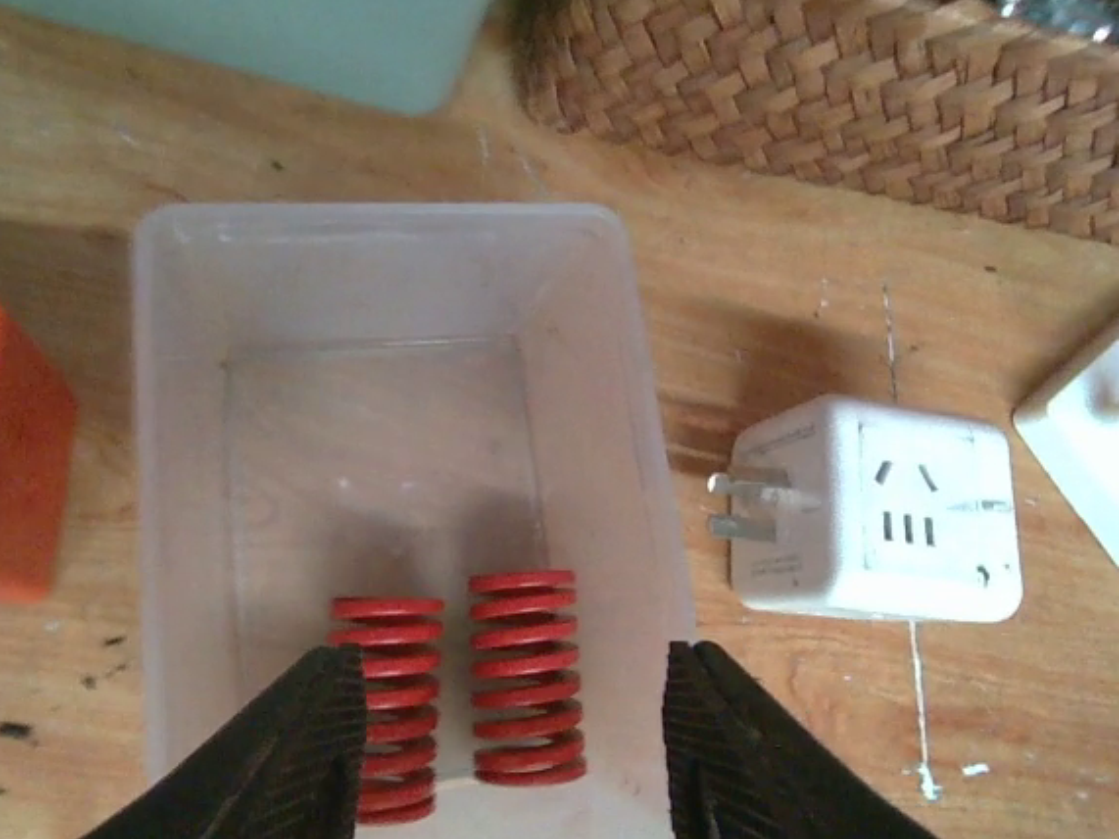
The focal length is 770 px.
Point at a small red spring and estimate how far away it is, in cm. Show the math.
Pixel: (524, 655)
Endpoints: (519, 574), (531, 785)
Span in pixels = sqrt((531 - 519)^2 + (785 - 574)^2) = 211 px
Actual span: about 5.0 cm
Depth = focal length * actual span / span in pixels = 770 * 5.0 / 211 = 18.2 cm
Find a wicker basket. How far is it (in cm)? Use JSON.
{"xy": [684, 48], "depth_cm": 22.2}
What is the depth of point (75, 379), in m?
0.21
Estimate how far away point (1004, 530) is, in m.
0.20
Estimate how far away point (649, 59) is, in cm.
22.7
